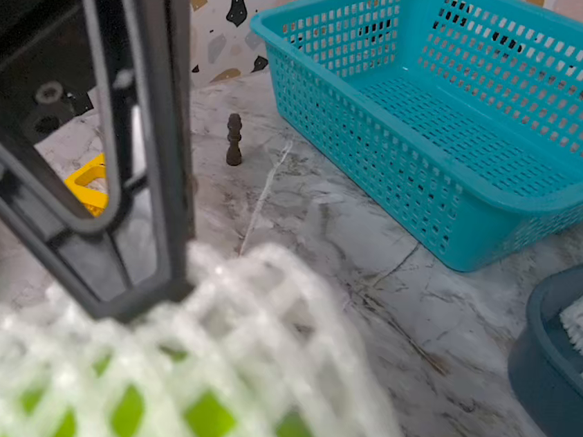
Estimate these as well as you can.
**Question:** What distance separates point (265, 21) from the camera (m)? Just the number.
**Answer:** 0.534

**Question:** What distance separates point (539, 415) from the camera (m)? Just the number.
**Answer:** 0.350

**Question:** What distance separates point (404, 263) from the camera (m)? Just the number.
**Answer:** 0.444

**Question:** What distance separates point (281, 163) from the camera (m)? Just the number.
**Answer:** 0.526

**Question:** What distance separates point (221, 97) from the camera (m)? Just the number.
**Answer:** 0.613

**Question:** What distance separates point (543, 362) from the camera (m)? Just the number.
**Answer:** 0.327

